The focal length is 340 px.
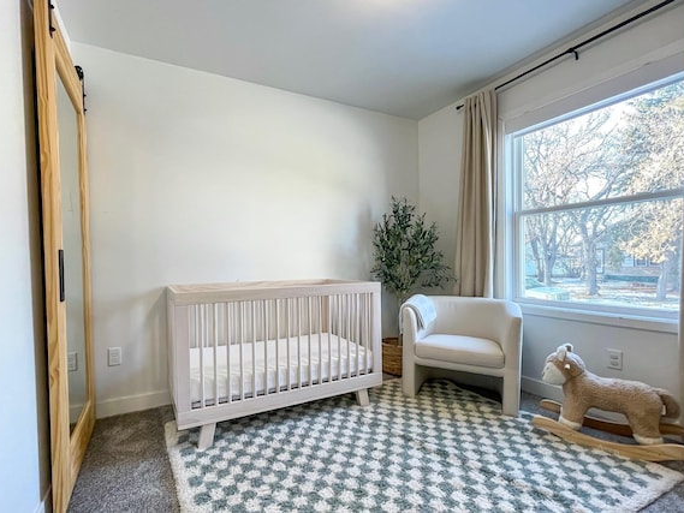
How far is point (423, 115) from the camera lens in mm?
3408

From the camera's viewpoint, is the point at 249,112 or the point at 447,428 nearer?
the point at 447,428

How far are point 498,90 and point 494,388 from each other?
232cm

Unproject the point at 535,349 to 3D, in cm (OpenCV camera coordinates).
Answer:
(144, 69, 255)

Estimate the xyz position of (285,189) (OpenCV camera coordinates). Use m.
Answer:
(-0.47, -0.56, 2.79)

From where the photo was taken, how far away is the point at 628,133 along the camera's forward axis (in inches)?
83.9

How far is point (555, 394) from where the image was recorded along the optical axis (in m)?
2.38

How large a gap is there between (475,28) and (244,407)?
8.66 feet

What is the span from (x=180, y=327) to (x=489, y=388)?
2.24 meters

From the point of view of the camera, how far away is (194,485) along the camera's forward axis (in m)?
1.43

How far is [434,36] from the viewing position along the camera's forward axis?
215cm

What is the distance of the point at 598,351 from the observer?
7.22 ft

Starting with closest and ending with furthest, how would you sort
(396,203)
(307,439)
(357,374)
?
(307,439), (357,374), (396,203)

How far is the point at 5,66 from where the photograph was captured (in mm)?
1051

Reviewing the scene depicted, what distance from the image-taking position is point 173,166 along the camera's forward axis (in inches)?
92.2

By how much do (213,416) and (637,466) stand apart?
208cm

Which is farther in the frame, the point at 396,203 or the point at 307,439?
the point at 396,203

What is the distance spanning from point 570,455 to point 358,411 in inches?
44.5

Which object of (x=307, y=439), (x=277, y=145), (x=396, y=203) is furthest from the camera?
(x=396, y=203)

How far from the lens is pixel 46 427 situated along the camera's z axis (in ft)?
4.27

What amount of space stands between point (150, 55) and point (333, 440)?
8.82 ft

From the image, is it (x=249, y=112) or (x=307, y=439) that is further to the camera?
(x=249, y=112)

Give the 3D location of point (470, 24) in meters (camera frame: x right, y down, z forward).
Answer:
(0.77, -1.40, 2.06)
